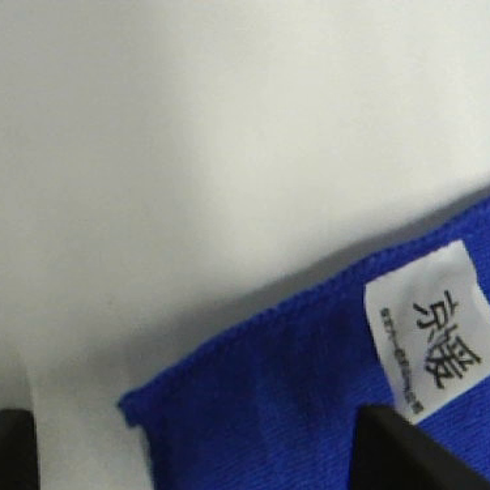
Planning a pinch grasp: is the tag at pixel (441, 333) narrower than the 40 millimeters finger gap? Answer: yes
